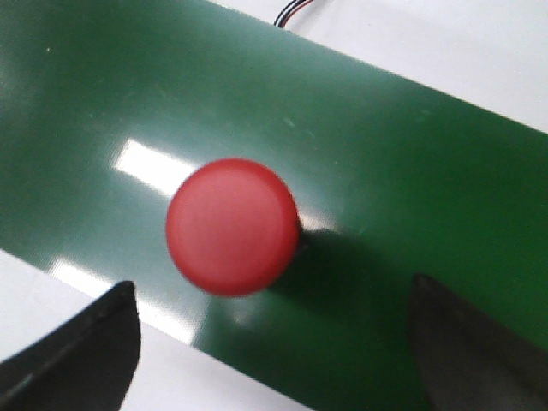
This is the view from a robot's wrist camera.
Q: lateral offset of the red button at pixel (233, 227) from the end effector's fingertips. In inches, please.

left by 0.4

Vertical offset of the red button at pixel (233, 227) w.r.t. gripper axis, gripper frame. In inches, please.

up by 1.3

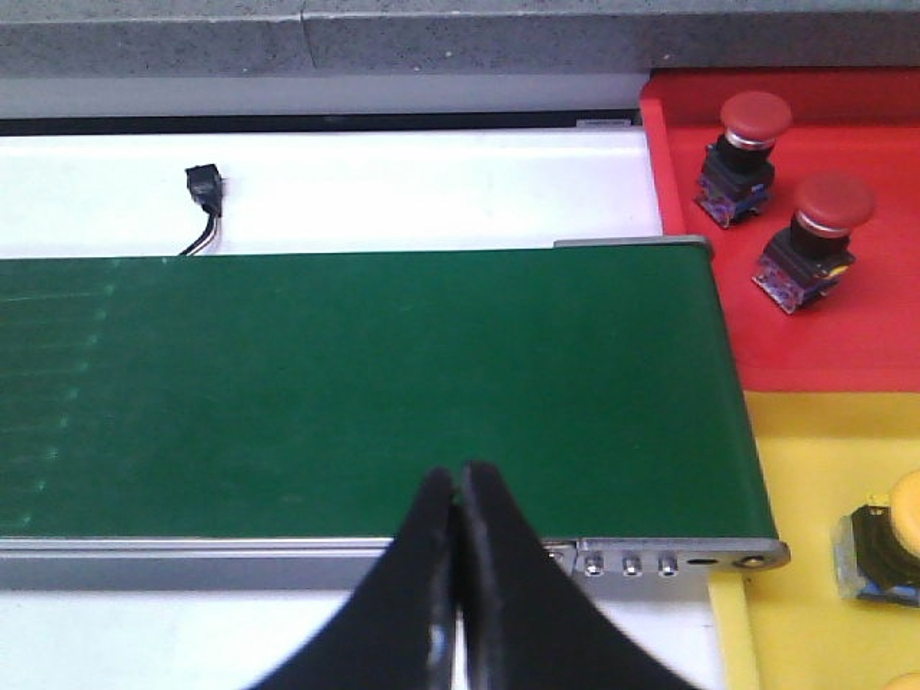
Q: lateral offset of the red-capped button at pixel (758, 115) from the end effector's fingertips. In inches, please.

right by 6.4

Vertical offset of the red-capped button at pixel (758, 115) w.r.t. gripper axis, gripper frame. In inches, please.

up by 1.7

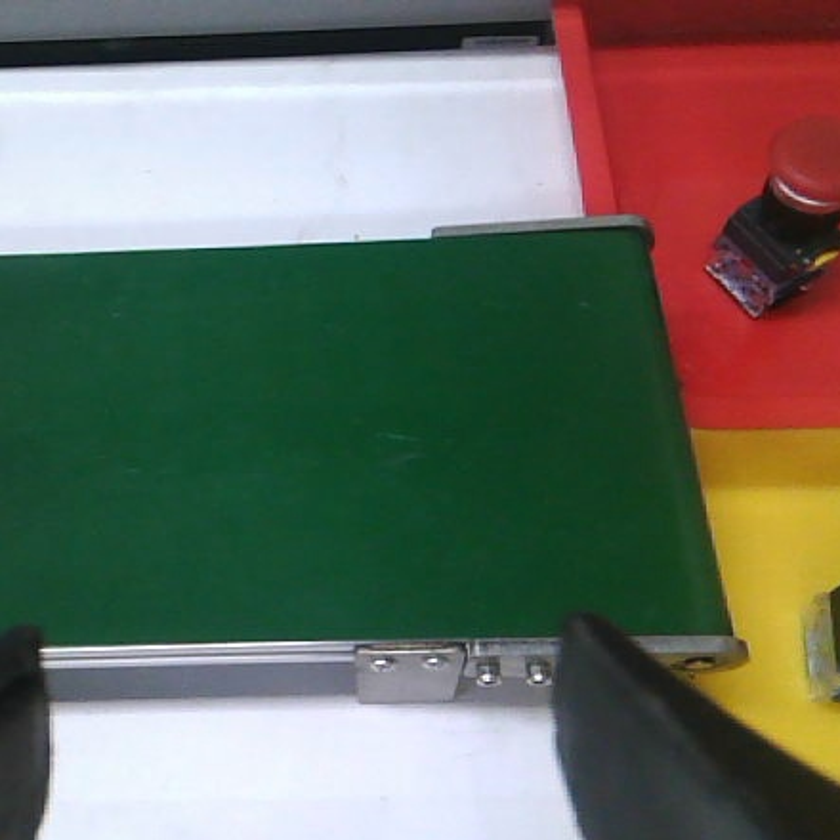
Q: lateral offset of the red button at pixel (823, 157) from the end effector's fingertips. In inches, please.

right by 7.2

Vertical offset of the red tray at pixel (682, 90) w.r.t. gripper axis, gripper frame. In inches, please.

up by 2.6

